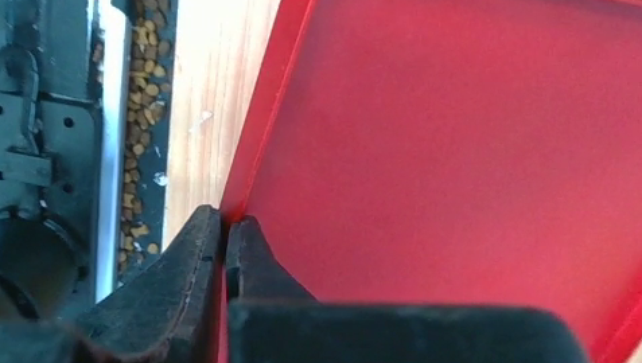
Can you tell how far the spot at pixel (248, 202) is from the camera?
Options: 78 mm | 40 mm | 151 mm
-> 151 mm
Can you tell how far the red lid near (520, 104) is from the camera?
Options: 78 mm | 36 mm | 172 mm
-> 172 mm
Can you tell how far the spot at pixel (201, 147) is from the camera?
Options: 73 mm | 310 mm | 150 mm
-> 310 mm
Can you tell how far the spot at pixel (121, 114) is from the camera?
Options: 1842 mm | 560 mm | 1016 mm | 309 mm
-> 309 mm
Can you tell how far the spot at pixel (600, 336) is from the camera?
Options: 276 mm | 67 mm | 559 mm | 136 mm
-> 276 mm
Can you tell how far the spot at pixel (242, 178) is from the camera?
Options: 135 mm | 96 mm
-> 135 mm
